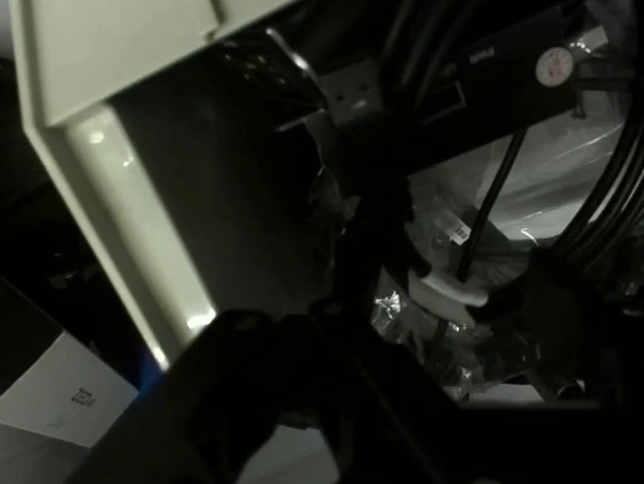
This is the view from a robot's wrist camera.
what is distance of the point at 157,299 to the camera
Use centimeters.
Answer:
15.0
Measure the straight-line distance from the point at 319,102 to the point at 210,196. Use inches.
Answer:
1.8
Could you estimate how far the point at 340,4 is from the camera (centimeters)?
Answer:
13.0
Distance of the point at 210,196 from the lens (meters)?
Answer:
0.170
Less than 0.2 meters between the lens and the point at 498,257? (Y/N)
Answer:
N.
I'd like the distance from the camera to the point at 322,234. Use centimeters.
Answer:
23.0
